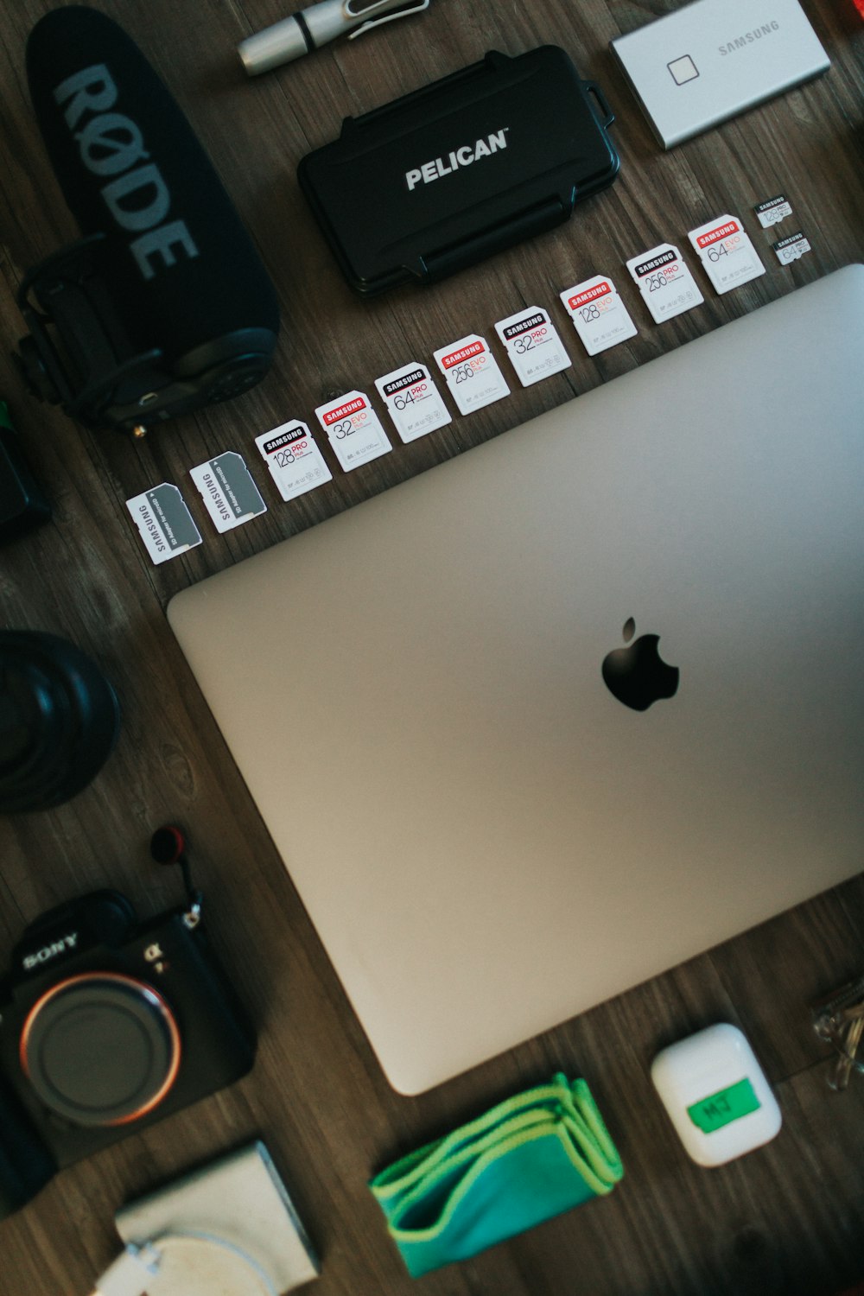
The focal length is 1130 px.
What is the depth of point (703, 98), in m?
0.49
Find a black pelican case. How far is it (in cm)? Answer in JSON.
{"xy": [461, 170], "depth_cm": 46.8}
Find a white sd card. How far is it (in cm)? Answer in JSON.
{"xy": [597, 314], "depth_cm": 48.8}
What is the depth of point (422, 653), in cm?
42.4
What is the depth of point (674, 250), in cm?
49.1
